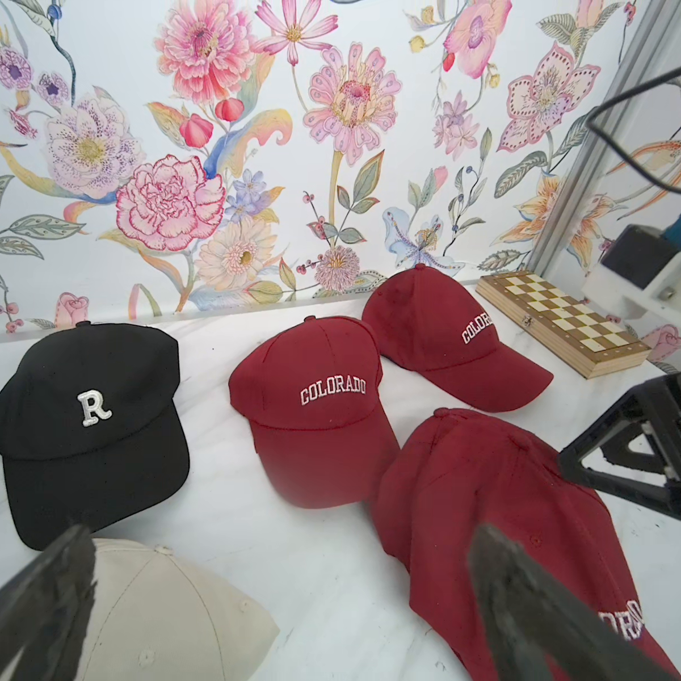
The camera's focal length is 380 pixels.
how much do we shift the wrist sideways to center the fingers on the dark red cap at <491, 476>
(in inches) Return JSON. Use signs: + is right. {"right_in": 6.3}
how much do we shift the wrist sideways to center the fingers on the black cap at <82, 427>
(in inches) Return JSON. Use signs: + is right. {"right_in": -7.7}
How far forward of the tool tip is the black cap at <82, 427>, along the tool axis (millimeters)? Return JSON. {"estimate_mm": 232}
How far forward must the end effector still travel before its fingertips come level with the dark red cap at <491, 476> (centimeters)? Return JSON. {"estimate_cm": 15.2}
